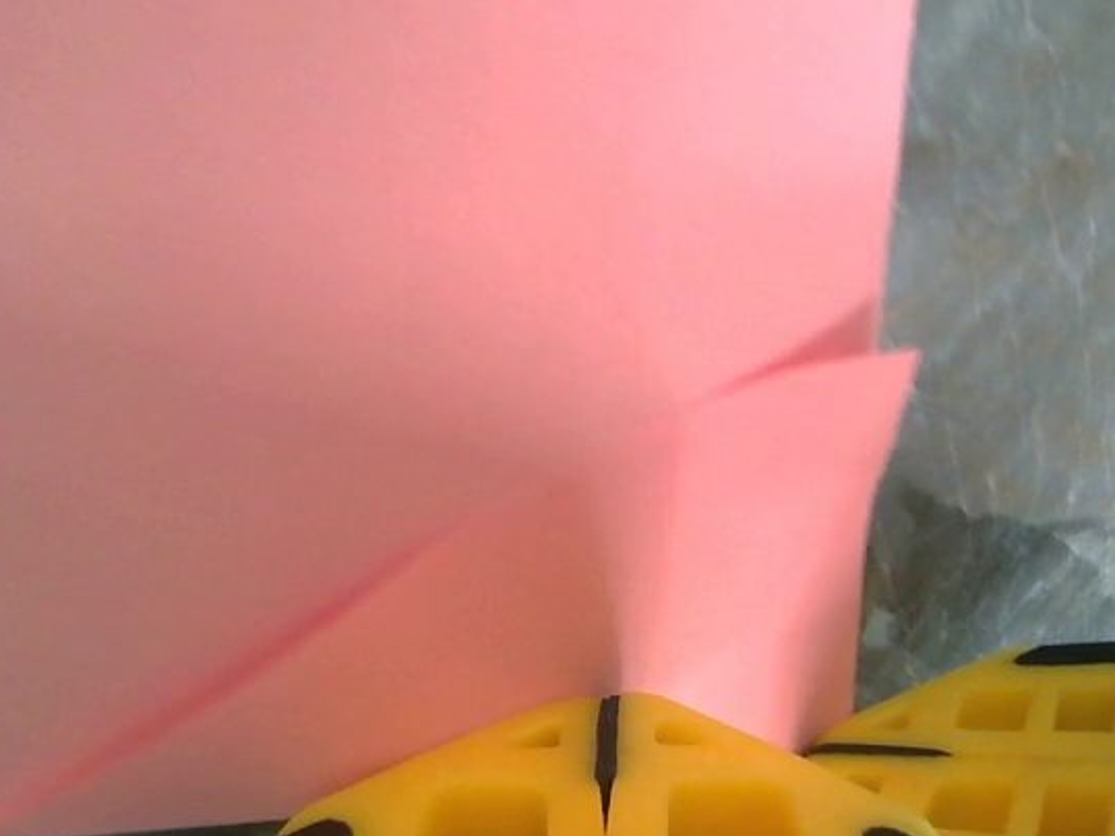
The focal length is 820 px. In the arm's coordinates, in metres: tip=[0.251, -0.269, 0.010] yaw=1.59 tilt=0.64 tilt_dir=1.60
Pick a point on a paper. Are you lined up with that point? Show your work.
Paper: pixel (410, 286)
Spot straight below the gripper: (600, 732)
Gap right in the image ~ -0.017 m
Gap up in the image ~ 0.055 m
Image right, in the arm's axes = (cos(yaw), sin(yaw)) = (cos(1.59), sin(1.59)) = (-0.019, 1.000)
Image up, in the arm's axes = (-sin(yaw), cos(yaw)) = (-1.000, -0.019)
Move = gap right * image right + gap up * image up = -0.017 * (-0.019, 1.000) + 0.055 * (-1.000, -0.019) = (-0.055, -0.018) m
Target = tip + move = (0.251, -0.269) + (-0.055, -0.018) = (0.196, -0.287) m
Length of the move = sqrt((-0.055)**2 + (-0.018)**2) = 0.058 m
Lined up (within 0.02 m)? 0.058 >= 0.02, so no
